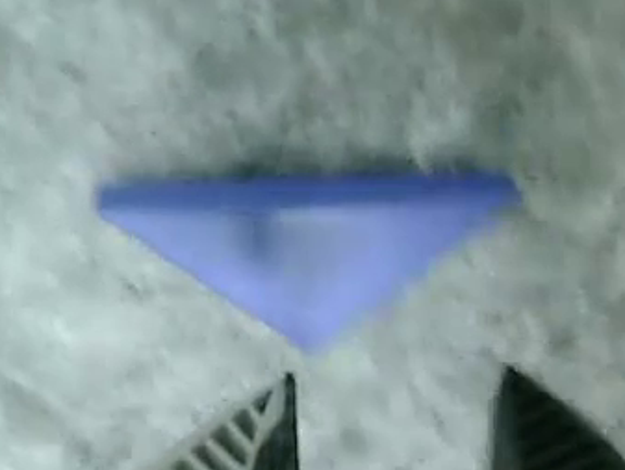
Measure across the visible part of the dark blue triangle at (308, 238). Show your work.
Physical size ≈ 3.2 cm
Edges: (307, 175), (310, 348)
Apparent size = √((310 − 307)² + (348 − 175)²) = 173 px
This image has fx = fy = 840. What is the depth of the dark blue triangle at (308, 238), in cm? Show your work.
Distance = focal length × physical size / apparent size = 840 × 3.2 / 173 = 15.5 cm
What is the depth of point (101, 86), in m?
0.152
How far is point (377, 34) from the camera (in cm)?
14.5
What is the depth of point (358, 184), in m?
0.148
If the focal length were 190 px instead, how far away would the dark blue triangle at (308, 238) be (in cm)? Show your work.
Distance = focal length × physical size / apparent size = 190 × 3.2 / 173 = 3.5 cm
